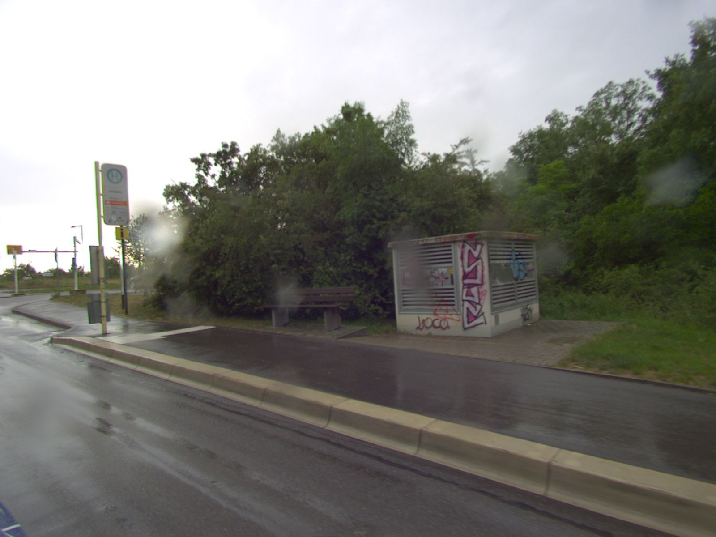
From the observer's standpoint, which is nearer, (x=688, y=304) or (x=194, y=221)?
(x=688, y=304)

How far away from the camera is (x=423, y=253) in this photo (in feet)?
29.6

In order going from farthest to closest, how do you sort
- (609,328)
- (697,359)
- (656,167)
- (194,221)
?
(656,167) → (194,221) → (609,328) → (697,359)

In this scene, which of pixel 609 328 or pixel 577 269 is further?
pixel 577 269

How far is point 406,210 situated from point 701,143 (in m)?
12.8

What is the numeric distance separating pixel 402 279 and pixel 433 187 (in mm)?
4389

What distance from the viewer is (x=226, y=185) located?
14.8 metres

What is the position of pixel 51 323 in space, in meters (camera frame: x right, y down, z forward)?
(-8.72, 1.52, 12.16)

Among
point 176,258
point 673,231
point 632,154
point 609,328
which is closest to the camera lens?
point 609,328

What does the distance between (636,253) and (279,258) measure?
1155cm

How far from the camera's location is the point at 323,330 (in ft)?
27.1

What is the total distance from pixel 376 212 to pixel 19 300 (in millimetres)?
17529

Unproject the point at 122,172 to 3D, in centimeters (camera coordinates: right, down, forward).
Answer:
(-529, -209, 969)

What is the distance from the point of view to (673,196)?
1533 cm

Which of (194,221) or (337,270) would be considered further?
(194,221)

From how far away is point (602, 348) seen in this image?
6032 millimetres

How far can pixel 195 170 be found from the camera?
13.3m

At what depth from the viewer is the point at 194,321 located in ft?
34.1

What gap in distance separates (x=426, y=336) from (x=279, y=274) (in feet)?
12.7

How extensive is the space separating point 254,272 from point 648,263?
41.7ft

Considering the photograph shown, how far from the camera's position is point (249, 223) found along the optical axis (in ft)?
37.1

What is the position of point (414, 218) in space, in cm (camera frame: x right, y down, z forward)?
(132, -116, 1067)

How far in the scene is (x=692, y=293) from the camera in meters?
12.3
